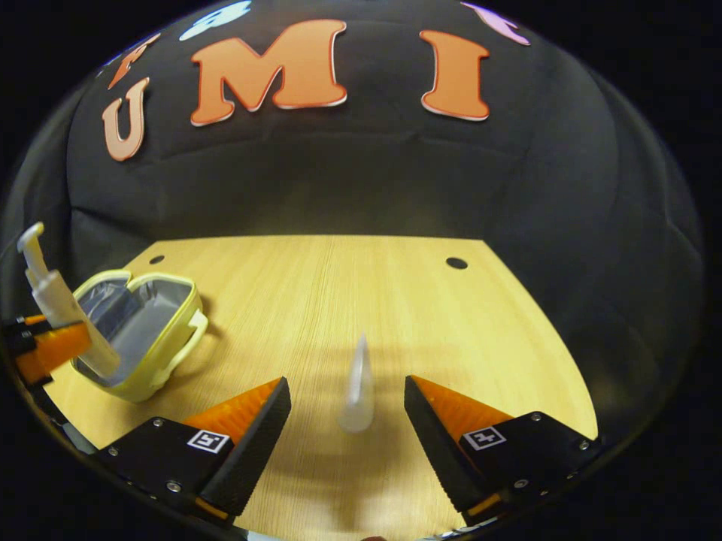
Q1. Which object has the greater depth, the spot at (474, 180) or the spot at (278, 235)?
A1. Of the two, the spot at (474, 180) and the spot at (278, 235), the farther is the spot at (278, 235).

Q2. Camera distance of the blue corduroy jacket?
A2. There isn't a blue corduroy jacket in this view.

Q3. The spot at (167, 374) closer than the wooden table seen at (324, 293)?
A3. yes

Q4. How far into the scene is the spot at (474, 126), counting from the camera?
A4. The estimated depth of the spot at (474, 126) from the camera is 41.4 centimeters.

Q5. State how much farther from the camera the spot at (291, 278) is than the open yellow suitcase seen at (159, 353).
A5. From the camera, the spot at (291, 278) is more distant than the open yellow suitcase seen at (159, 353) by 26.5 centimeters.

